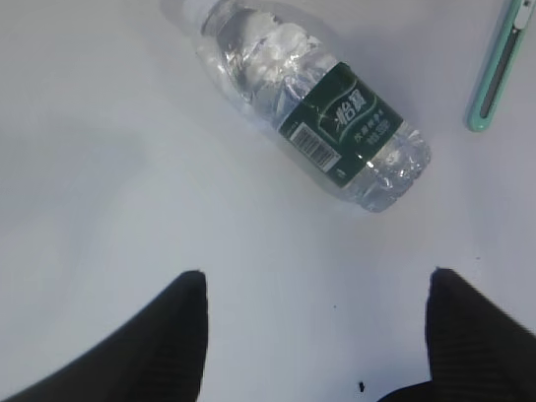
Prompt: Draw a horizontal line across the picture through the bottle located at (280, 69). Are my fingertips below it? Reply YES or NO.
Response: YES

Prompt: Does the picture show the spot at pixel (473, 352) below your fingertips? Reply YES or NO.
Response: YES

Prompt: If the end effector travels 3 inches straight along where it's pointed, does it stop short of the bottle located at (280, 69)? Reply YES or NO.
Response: YES

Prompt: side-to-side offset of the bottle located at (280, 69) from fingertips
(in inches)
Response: 0.8 inches to the left

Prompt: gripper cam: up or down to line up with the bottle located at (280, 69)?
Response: up

